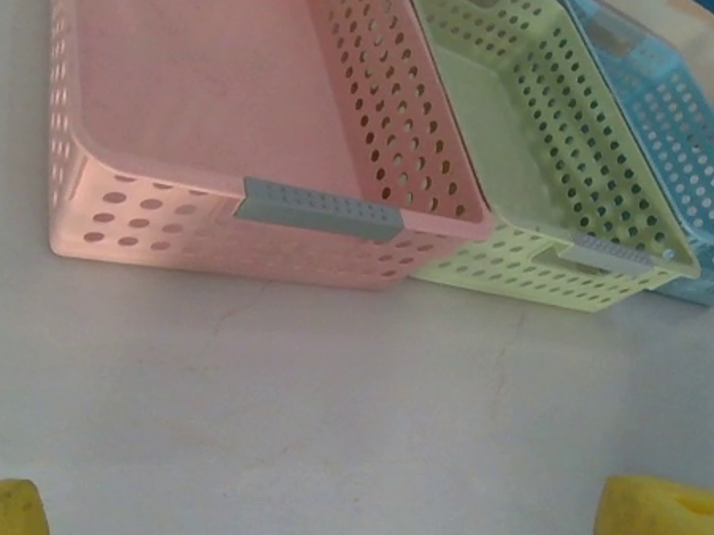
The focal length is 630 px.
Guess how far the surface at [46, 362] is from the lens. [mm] about 243 millimetres
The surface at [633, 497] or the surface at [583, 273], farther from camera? the surface at [583, 273]
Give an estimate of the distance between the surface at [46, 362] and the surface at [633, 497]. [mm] about 226 millimetres
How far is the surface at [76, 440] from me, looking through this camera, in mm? about 235 millimetres
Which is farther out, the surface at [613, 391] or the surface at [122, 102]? the surface at [613, 391]
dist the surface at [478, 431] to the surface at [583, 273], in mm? about 129 millimetres
